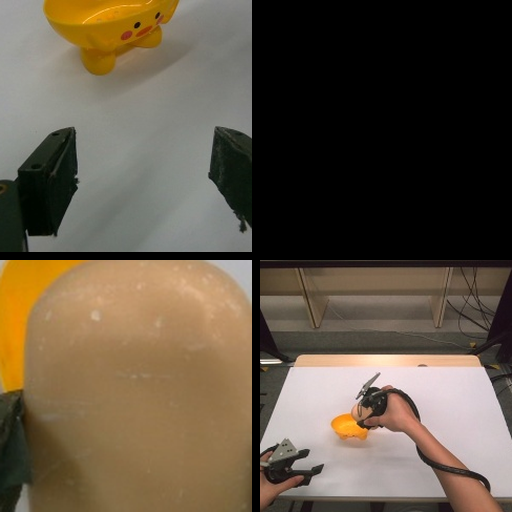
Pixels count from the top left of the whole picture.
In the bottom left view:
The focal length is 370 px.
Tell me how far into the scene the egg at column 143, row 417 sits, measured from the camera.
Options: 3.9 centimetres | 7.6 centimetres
7.6 centimetres

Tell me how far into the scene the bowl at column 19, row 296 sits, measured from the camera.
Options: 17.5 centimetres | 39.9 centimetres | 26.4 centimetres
17.5 centimetres

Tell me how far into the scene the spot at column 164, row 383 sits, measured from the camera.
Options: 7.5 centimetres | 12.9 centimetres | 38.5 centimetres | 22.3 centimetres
7.5 centimetres

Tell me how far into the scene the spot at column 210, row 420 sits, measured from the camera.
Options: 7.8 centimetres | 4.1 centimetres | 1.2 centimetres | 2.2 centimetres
7.8 centimetres

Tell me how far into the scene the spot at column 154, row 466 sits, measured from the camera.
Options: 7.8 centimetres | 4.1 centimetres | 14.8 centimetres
7.8 centimetres

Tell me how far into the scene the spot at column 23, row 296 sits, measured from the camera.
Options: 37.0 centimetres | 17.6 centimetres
17.6 centimetres

